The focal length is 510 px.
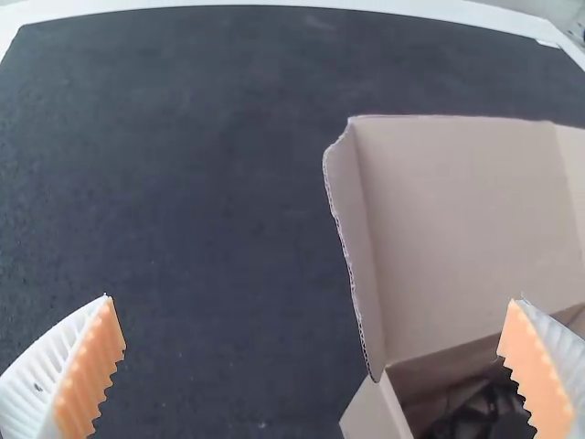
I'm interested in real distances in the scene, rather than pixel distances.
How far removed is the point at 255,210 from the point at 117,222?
0.118m

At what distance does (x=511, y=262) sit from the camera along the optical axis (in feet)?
0.909

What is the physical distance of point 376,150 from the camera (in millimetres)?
254

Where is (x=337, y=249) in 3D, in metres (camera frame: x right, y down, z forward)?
(0.018, 0.017, 0.410)

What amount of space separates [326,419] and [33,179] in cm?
33.2

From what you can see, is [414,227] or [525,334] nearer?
[525,334]

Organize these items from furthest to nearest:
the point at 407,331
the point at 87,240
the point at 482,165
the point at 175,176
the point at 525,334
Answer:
the point at 175,176
the point at 87,240
the point at 482,165
the point at 407,331
the point at 525,334

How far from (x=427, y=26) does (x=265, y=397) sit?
27.19 inches

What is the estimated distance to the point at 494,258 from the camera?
10.76 inches

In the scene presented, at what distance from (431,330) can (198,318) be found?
17.0cm

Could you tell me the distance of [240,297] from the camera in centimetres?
36.3

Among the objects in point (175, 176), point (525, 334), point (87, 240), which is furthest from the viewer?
point (175, 176)

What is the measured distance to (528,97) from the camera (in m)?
0.677

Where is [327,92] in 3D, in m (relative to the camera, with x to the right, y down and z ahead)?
(0.014, -0.157, 0.567)

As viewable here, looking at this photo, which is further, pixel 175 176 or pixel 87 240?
pixel 175 176

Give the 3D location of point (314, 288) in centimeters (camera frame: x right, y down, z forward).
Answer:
(0.0, 4.5, 38.0)

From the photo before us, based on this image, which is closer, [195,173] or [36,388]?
[36,388]

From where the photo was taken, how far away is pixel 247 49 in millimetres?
609

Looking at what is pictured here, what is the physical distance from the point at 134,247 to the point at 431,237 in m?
0.233

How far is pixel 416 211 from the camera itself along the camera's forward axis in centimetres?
25.8

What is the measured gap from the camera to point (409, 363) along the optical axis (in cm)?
25.0

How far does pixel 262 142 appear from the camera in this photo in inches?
19.13

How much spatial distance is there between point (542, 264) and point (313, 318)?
168 millimetres
